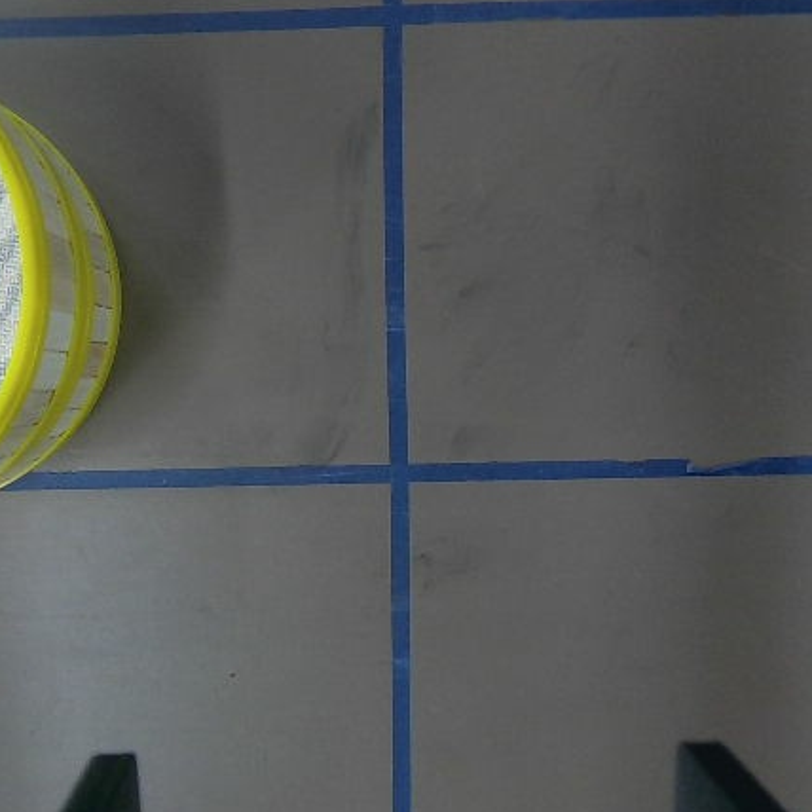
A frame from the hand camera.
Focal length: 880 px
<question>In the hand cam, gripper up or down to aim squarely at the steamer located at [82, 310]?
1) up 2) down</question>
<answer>1)</answer>
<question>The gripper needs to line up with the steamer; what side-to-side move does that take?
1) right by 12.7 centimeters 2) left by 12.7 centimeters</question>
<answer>2)</answer>
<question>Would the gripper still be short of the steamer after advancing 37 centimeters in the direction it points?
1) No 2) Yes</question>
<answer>1)</answer>
